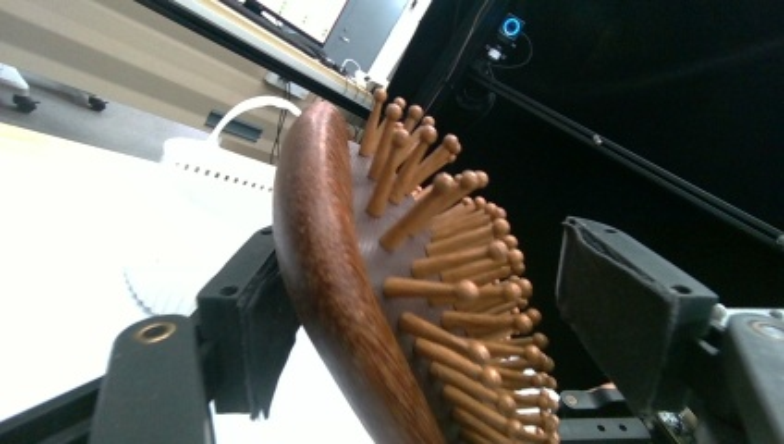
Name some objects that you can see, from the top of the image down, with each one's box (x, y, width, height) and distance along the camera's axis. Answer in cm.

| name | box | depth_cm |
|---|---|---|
| blue ring light camera | [499, 13, 26, 30] | 146.9 |
| white plastic basket | [124, 96, 177, 218] | 25.7 |

